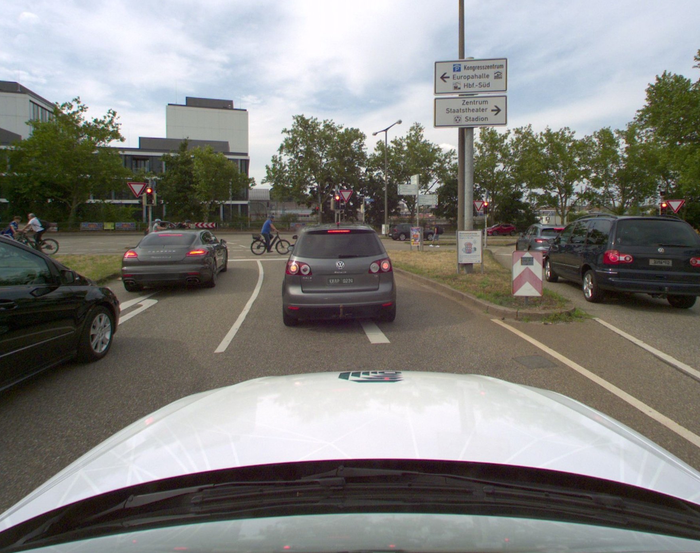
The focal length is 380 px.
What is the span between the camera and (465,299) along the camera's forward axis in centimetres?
750

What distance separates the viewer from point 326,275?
5.56 meters

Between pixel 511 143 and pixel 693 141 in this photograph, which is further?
pixel 511 143

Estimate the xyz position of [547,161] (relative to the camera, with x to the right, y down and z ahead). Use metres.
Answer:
(28.74, -16.37, 52.80)

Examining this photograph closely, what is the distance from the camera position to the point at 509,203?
5050cm

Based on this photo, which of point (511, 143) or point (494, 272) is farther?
point (511, 143)

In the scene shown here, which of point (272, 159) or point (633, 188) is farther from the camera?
point (633, 188)

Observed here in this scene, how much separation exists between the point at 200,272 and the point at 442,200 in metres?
43.6

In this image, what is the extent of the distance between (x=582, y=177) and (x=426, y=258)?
45.7 metres

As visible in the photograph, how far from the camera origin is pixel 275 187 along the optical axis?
43213 millimetres

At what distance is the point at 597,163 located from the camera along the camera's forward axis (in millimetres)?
52087

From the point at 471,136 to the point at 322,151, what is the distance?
36.6 m

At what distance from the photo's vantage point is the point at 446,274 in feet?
32.0

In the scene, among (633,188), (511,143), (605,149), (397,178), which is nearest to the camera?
(397,178)

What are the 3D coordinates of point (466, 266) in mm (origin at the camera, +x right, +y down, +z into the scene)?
(3142, -273, 10227)

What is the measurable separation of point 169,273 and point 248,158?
55572 millimetres

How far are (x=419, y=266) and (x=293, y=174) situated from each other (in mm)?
33242

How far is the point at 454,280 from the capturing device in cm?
905

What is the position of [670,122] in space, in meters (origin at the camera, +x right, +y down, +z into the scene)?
(29.59, -13.89, 32.69)

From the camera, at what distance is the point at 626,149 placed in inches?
2102

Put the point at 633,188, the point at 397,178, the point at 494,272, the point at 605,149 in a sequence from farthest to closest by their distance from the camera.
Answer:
the point at 633,188 > the point at 605,149 > the point at 397,178 > the point at 494,272

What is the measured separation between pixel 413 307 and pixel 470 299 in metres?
1.19

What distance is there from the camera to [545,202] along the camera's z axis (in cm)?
5536
